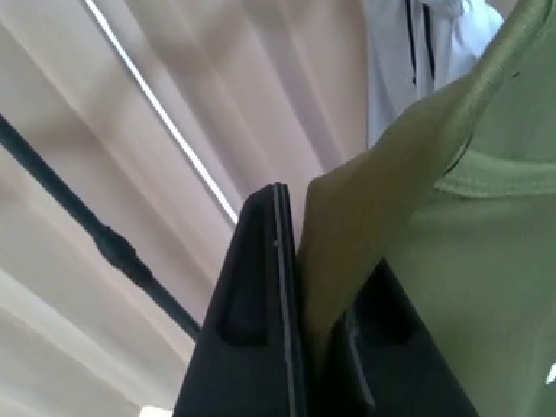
Quick check: how far is point x=25, y=213 from point x=39, y=284? In m, please. Answer in JSON. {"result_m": 0.164}
Straight-line distance, point x=277, y=167 to point x=65, y=180? In m, please. Answer in JSON. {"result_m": 0.377}
What's the distance to point x=277, y=167 from the camera position? In m, please. Answer in JSON. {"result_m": 0.913}
Given point x=39, y=284 and point x=81, y=100, return the one closer to the camera. Answer in JSON. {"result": "point x=81, y=100"}
Tell me how far into the scene point x=65, y=180 sits, measured from the camera. In m, please. Answer in JSON. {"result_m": 0.753}
